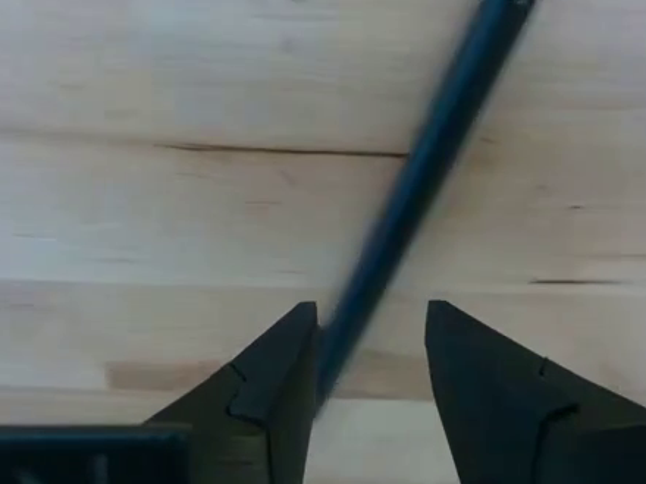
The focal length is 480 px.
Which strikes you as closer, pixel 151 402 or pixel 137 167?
pixel 137 167

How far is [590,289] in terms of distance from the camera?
0.410 feet

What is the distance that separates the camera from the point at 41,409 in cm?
16.9

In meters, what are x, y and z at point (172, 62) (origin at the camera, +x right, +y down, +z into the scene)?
(-0.031, -0.038, 0.101)

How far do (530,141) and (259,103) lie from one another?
0.060 metres

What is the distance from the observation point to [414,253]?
0.402 feet

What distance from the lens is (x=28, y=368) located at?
158 mm

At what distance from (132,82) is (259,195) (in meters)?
0.037

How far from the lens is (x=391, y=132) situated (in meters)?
0.105

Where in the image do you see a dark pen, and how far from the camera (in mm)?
[435, 153], 104 mm

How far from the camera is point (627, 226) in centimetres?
11.4

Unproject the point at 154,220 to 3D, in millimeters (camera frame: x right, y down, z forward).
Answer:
(-42, -5, 122)

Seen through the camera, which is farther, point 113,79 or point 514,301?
point 514,301

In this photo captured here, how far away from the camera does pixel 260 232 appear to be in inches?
4.81

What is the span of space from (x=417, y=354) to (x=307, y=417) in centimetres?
6.3

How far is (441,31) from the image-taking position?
3.69 inches

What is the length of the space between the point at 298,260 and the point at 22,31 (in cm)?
7.8

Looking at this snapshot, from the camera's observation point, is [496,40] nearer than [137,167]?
Yes
